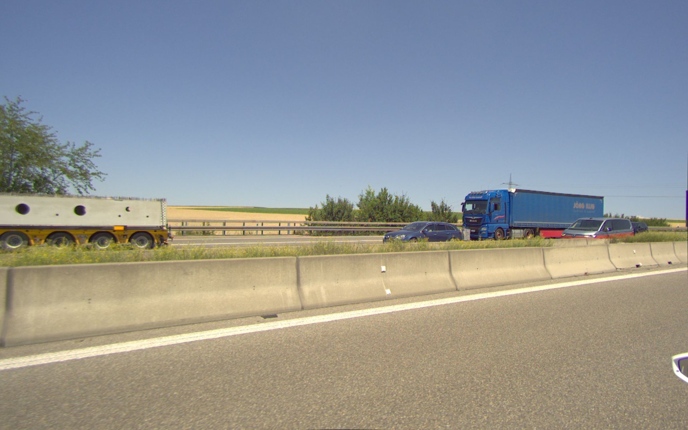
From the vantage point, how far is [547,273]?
9230mm

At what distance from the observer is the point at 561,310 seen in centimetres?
571

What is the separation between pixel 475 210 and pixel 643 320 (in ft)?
74.1

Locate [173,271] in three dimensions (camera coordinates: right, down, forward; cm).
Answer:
(-239, 71, 486)

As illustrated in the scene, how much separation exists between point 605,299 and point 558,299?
101cm

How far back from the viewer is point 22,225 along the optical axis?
1374 cm

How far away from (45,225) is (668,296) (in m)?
19.7

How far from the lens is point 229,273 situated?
207 inches

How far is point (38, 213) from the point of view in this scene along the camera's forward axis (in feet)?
43.4

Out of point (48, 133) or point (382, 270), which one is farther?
point (48, 133)

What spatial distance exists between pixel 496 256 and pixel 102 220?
48.0ft

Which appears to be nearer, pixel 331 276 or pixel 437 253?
pixel 331 276

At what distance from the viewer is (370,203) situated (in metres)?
35.5

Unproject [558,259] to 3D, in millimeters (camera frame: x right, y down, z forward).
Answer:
(5940, 1132, 9869)

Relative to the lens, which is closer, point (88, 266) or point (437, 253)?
point (88, 266)

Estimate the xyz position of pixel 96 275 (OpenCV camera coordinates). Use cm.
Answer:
(-314, 69, 443)

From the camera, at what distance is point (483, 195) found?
26581mm

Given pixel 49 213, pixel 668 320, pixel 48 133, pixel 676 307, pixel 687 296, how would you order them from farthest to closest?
pixel 48 133
pixel 49 213
pixel 687 296
pixel 676 307
pixel 668 320

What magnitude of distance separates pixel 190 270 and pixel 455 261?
532 centimetres

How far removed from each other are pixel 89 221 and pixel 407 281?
13.5 meters

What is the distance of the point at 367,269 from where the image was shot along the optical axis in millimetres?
6498

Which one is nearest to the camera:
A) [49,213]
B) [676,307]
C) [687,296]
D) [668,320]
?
[668,320]

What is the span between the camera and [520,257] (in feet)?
29.2
